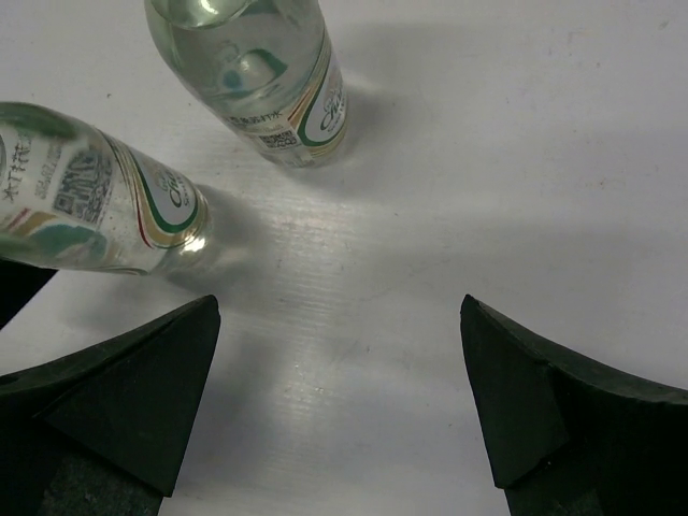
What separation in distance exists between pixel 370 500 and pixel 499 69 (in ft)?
0.86

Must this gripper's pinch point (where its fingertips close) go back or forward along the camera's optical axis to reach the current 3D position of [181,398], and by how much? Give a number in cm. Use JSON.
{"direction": "back", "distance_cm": 3.1}

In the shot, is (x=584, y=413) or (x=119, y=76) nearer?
(x=584, y=413)

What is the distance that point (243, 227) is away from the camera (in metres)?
0.26

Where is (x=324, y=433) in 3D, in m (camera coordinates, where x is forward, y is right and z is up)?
(0.244, -0.017, -0.103)

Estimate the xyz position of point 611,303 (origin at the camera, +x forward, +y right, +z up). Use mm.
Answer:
(228, 141, -26)

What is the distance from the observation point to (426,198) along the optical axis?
9.79 inches

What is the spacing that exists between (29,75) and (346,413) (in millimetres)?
320

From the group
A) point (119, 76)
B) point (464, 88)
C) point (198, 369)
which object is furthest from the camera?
point (119, 76)

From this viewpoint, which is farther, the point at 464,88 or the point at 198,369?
the point at 464,88

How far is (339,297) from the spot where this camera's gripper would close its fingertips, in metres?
0.10

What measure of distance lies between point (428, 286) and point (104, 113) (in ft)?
0.81

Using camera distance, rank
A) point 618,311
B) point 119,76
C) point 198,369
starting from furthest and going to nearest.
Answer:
point 119,76 > point 618,311 > point 198,369

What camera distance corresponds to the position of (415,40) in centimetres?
25.9

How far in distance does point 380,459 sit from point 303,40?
0.705 ft

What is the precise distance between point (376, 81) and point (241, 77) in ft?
0.42

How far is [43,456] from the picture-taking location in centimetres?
6.8

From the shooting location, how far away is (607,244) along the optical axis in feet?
0.76

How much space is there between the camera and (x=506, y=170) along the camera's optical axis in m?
0.24

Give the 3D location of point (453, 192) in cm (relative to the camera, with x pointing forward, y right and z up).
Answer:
(24.7, 5.8, 3.7)

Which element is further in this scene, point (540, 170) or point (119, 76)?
point (119, 76)

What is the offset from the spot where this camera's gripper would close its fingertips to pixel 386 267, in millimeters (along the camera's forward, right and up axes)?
(99, 25, 12)

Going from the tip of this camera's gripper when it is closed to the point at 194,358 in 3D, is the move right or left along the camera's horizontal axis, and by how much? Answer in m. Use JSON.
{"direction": "left", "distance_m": 0.043}

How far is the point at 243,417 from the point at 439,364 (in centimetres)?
12.0

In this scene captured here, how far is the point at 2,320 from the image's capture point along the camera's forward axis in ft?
0.71

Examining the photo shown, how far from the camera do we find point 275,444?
0.25 m

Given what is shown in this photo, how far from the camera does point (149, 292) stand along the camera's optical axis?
0.880ft
